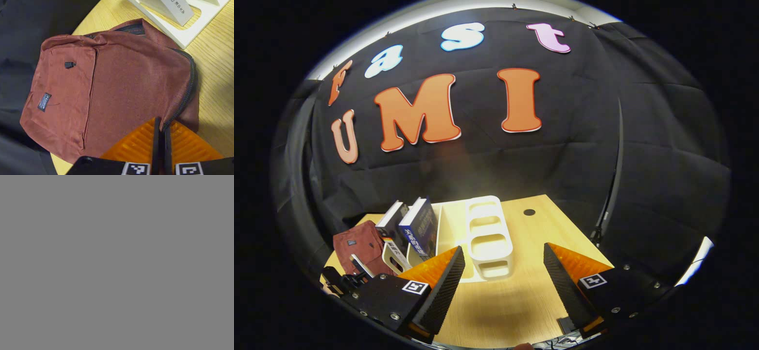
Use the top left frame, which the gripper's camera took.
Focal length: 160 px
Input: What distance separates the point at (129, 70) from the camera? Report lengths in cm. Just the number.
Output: 21.9
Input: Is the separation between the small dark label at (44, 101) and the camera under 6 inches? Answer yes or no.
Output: no
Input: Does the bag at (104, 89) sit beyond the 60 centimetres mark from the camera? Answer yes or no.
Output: no
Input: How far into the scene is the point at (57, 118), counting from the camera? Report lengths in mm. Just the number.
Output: 315
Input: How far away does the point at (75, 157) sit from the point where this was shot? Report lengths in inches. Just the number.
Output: 10.0
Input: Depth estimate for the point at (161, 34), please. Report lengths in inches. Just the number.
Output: 6.7
